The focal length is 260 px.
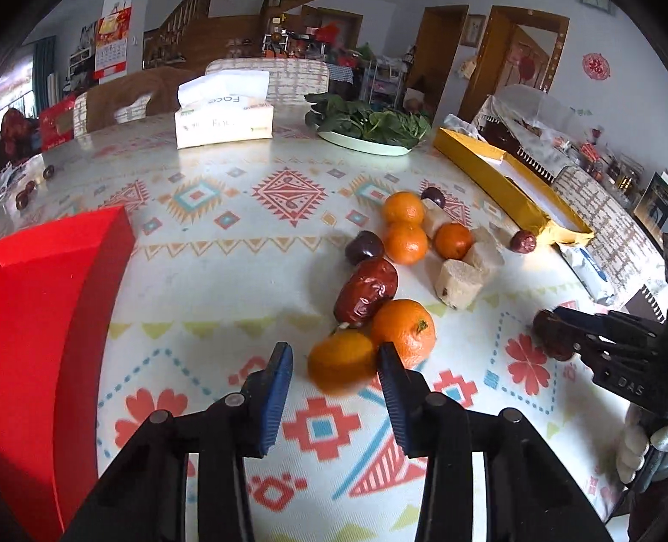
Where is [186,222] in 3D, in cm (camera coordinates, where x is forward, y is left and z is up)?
(19.4, 12.4, 4.2)

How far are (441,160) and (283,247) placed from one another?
0.367 meters

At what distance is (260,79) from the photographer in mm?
295

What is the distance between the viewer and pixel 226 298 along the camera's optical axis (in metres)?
0.152

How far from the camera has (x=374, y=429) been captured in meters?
0.113

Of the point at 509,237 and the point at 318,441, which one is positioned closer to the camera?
the point at 318,441

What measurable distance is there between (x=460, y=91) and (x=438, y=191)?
290.6 centimetres

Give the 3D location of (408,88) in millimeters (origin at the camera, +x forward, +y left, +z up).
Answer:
(3008, -1064, 2649)

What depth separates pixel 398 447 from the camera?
107 mm

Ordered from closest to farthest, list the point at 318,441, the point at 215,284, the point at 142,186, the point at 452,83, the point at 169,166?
the point at 318,441 → the point at 215,284 → the point at 142,186 → the point at 169,166 → the point at 452,83

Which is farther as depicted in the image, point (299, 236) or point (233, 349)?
point (299, 236)

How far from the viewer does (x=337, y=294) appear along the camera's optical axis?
0.557ft

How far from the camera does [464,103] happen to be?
2.091 meters

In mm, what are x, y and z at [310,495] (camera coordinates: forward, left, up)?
(86, 11, -101)

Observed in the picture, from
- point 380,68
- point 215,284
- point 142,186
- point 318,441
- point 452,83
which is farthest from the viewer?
point 380,68

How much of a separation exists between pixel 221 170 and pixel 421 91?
3.797 m

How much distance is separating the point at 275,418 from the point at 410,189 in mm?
288

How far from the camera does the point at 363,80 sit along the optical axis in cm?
311.2

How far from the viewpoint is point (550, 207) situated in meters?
0.410

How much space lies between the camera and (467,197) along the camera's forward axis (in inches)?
12.78

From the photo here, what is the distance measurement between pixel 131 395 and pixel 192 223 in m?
0.143

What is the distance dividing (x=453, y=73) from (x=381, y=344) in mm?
3322

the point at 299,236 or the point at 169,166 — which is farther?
the point at 169,166
